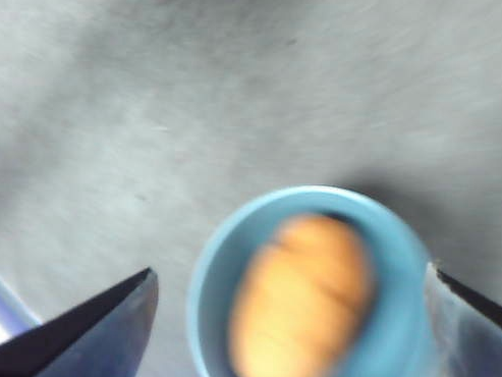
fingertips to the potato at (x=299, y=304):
8.6 centimeters
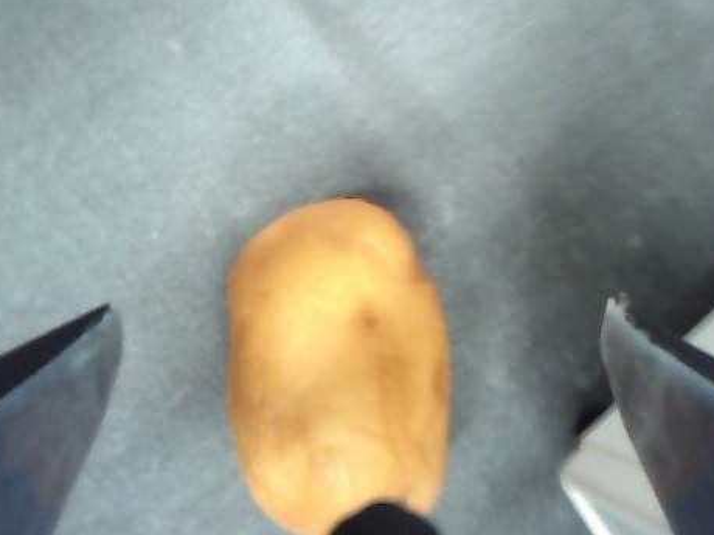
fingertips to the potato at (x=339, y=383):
3.5 centimeters
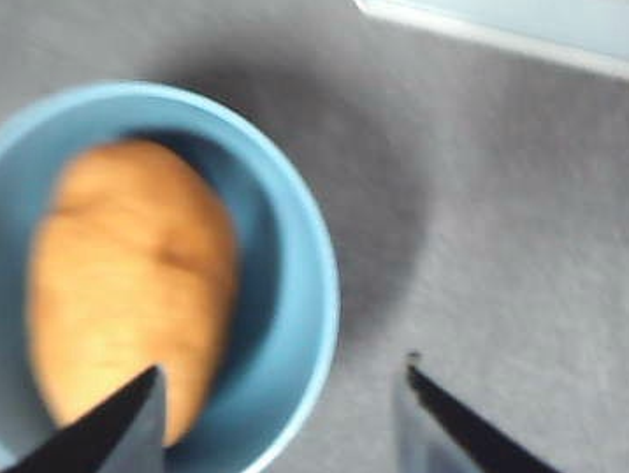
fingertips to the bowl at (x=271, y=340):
12.2 centimeters
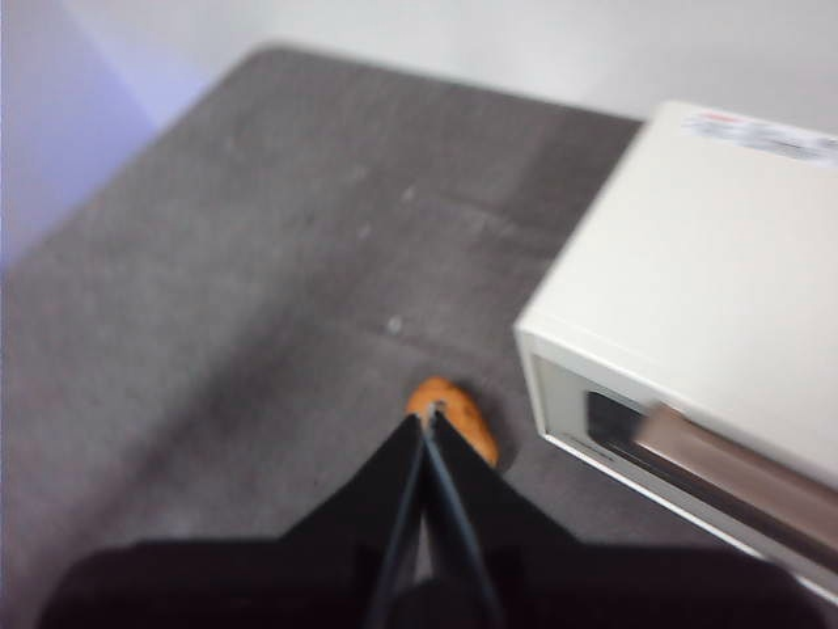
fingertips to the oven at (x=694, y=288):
23.9 centimeters
